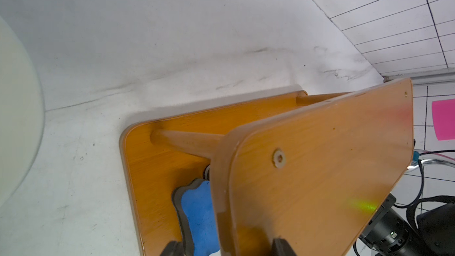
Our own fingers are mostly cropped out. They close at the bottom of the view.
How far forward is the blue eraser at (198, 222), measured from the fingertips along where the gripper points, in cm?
approx. 8.1 cm
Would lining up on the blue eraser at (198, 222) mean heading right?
no
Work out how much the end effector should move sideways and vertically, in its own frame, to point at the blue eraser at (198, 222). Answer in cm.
2.1 cm to the left / 8.0 cm down
